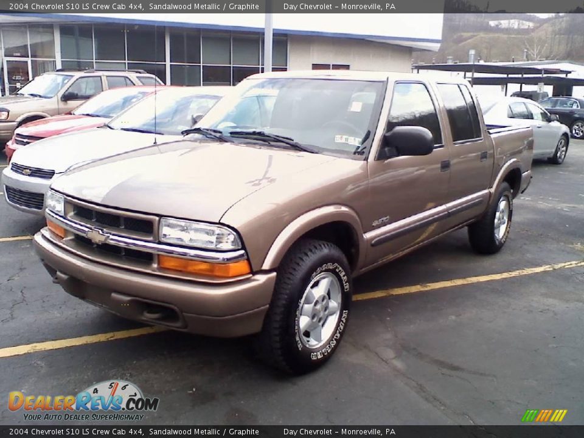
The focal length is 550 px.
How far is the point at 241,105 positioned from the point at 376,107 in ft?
3.91

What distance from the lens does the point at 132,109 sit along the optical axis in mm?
7438

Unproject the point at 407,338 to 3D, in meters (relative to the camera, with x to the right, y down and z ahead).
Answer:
(0.86, 0.88, 4.05)

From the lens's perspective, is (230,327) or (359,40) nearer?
(230,327)

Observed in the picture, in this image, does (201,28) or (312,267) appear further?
(201,28)

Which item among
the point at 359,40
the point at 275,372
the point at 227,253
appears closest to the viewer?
the point at 227,253

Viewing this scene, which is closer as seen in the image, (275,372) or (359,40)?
(275,372)

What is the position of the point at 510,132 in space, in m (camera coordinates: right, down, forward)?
(2.41, -0.95, 6.05)

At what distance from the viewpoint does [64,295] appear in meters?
4.61

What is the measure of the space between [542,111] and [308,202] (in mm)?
12401

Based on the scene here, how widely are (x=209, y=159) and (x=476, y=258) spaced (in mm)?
3556

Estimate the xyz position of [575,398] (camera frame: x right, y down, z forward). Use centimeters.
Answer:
(173, 110, 336)

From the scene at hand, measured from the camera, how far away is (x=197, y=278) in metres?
2.96

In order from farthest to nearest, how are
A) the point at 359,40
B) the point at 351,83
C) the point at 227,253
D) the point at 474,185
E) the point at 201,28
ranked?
1. the point at 359,40
2. the point at 201,28
3. the point at 474,185
4. the point at 351,83
5. the point at 227,253

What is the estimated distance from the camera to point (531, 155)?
6816 millimetres

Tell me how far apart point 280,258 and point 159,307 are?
73cm

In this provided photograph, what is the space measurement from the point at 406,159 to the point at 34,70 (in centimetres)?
2096

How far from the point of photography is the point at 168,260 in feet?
9.89

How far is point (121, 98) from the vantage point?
8.92 meters

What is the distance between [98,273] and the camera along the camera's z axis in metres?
3.15

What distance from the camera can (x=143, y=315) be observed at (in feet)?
10.1

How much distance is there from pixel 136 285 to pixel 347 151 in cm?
174

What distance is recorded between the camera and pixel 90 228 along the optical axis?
3279mm
